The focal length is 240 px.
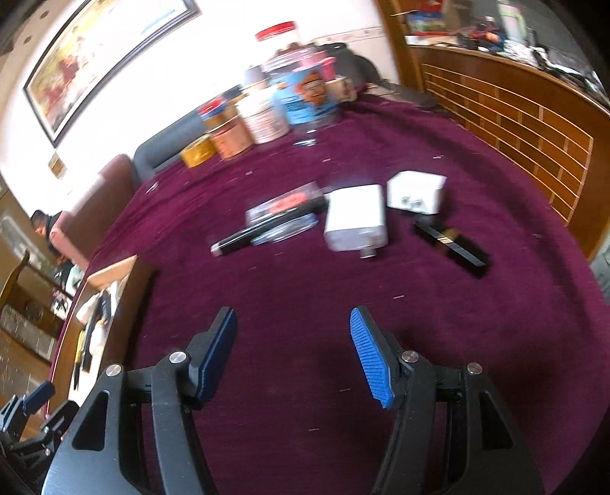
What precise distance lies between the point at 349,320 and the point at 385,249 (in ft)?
0.23

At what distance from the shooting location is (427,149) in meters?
0.26

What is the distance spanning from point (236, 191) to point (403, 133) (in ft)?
0.91

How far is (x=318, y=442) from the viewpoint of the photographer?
0.11 meters

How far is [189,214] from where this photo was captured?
1.242ft

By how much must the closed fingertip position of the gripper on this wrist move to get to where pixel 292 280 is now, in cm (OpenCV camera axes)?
(-0.1, -1.0, 7.8)

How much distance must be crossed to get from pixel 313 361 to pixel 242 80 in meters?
0.59

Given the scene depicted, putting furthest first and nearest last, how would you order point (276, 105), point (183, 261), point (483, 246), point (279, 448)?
point (276, 105) > point (183, 261) > point (483, 246) > point (279, 448)

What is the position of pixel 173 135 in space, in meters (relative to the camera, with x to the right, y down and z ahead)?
(-0.830, -0.798, 1.341)

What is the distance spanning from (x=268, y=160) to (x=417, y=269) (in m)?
0.32

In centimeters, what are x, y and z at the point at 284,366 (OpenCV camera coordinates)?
(-0.6, 8.5, 15.8)

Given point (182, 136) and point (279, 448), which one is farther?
point (182, 136)

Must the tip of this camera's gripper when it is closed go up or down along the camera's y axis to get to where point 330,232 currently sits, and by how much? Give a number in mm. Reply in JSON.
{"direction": "up", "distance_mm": 52}

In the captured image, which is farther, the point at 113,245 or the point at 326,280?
the point at 113,245

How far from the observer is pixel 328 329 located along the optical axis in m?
0.17

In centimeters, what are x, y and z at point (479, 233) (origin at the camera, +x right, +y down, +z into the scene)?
(16.5, -1.5, 15.9)

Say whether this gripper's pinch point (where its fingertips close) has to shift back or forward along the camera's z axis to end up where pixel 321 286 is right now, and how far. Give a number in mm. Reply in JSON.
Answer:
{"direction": "forward", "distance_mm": 63}

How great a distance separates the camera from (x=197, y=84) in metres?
1.27

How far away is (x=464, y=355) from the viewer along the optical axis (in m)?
0.11

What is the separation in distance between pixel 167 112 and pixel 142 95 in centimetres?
27.6

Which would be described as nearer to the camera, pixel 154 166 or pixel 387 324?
pixel 387 324

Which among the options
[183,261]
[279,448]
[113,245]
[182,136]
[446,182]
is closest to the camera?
[279,448]

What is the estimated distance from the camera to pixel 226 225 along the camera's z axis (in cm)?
30.9

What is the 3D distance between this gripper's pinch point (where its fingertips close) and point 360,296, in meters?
0.07

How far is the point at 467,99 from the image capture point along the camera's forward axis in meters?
0.61

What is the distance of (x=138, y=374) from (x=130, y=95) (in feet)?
6.74

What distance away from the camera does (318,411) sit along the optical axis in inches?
5.01
